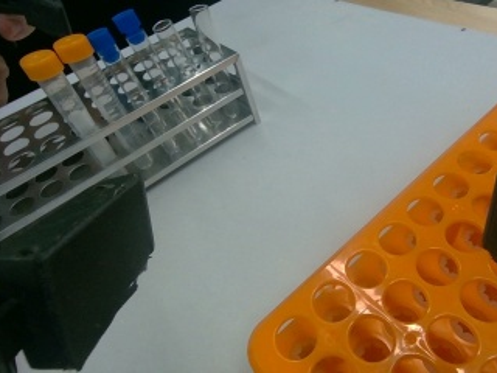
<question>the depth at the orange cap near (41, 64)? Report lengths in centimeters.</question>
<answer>Estimated at 20.8 cm.</answer>
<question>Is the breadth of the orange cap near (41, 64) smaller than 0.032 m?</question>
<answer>Yes.</answer>
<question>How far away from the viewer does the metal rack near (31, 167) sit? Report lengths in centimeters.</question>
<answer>That's 23.0 cm.</answer>
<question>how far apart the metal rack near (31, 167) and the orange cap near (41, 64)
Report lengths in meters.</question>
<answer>My estimate is 0.070 m.</answer>
